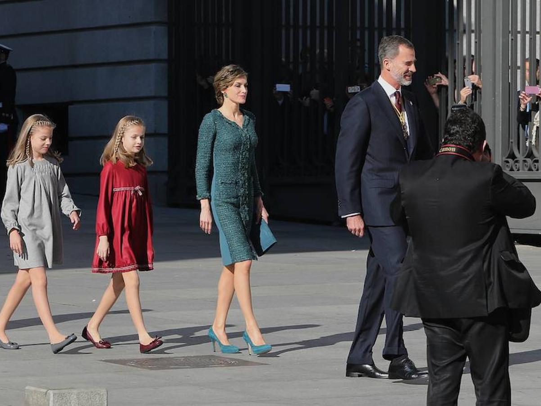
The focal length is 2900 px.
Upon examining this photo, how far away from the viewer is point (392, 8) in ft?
118

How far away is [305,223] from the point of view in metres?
39.9

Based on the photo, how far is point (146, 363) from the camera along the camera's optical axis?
17.1 metres

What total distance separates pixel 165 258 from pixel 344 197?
13.8m

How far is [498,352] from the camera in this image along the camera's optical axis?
11.7 m

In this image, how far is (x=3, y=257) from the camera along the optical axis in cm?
2961

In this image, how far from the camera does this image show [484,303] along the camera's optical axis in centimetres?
1161

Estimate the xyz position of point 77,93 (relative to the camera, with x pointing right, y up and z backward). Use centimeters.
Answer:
(-301, 171, -4521)

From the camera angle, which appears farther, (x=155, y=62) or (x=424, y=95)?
(x=155, y=62)

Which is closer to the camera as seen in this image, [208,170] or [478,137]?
[478,137]

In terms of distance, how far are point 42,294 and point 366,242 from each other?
16.8 m

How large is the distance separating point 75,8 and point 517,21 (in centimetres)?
1341

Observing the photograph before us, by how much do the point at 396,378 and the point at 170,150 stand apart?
2667cm

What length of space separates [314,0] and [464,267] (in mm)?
26911

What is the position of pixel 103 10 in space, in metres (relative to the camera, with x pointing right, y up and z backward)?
(-2.53, 2.91, -43.83)

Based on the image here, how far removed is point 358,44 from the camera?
124 ft

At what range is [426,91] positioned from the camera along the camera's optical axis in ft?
114

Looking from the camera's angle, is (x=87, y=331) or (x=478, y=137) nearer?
(x=478, y=137)

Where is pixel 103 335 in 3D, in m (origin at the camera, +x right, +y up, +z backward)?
(-1.12, -0.89, -19.40)

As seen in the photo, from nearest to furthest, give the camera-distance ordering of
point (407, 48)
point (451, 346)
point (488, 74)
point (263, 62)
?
point (451, 346), point (407, 48), point (488, 74), point (263, 62)

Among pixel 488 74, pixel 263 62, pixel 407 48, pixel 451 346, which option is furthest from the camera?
pixel 263 62

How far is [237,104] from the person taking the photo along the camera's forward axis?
1805cm

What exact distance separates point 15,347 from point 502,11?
51.8 feet
